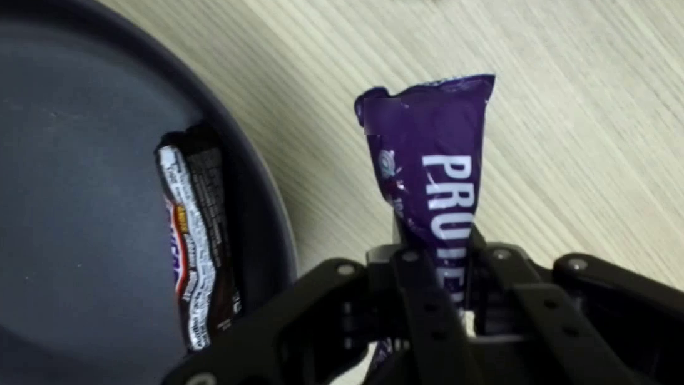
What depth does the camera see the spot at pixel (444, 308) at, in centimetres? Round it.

10 centimetres

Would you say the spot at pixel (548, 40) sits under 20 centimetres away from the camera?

no

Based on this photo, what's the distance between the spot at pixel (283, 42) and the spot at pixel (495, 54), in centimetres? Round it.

11 centimetres

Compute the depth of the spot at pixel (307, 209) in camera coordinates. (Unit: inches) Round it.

10 inches

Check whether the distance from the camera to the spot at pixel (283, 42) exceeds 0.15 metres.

yes

